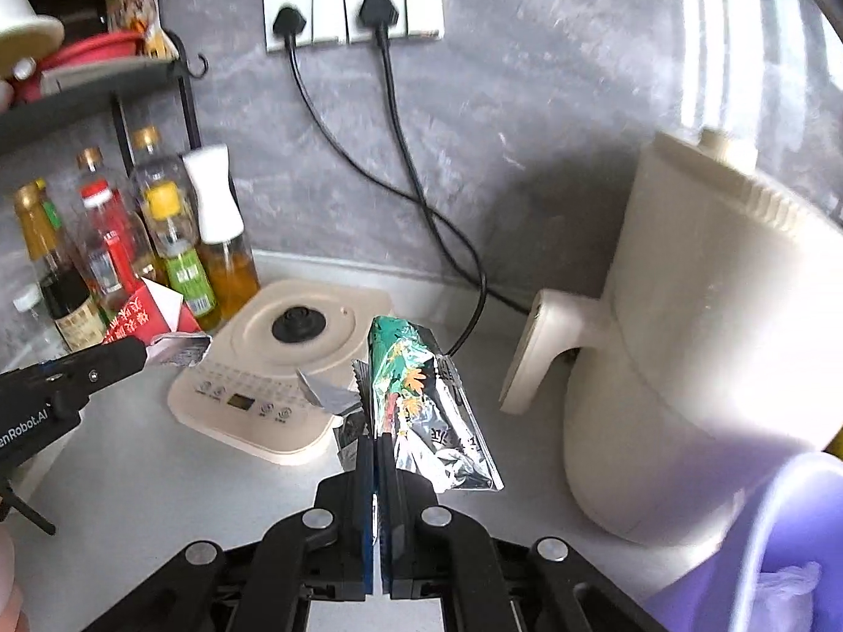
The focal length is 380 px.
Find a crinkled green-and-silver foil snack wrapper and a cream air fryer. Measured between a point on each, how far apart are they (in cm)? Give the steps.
Crinkled green-and-silver foil snack wrapper: at (419, 395), depth ~ 13.0 cm
Cream air fryer: at (684, 420), depth ~ 13.9 cm
Offset across the image ~ 14.4 cm
Depth offset = 13.9 - 13.0 = 0.9 cm
Distance = sqrt(offset across the image**2 + depth offset**2) = sqrt(14.4**2 + 0.9**2) = 14.4 cm
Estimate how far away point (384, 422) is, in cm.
12.3
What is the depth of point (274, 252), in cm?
46.5
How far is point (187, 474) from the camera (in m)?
0.287
